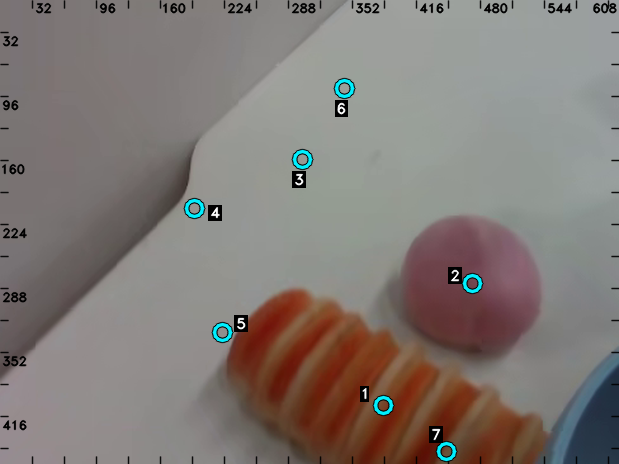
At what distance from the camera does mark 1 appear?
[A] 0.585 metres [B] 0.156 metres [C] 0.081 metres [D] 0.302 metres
D
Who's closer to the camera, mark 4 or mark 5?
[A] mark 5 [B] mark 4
A
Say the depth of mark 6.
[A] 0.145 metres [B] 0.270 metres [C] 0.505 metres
C
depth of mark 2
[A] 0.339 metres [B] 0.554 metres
A
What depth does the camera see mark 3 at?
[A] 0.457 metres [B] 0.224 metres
A
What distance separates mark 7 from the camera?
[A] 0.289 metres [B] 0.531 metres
A
